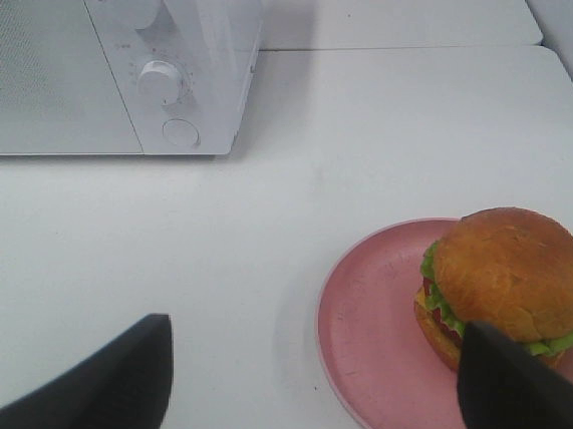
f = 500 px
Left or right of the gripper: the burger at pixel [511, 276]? right
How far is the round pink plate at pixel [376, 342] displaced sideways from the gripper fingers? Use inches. right by 1.7 in
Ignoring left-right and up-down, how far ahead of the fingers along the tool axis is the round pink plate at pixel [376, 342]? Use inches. 9.2 in
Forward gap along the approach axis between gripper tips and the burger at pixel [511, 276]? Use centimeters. 17.4 cm
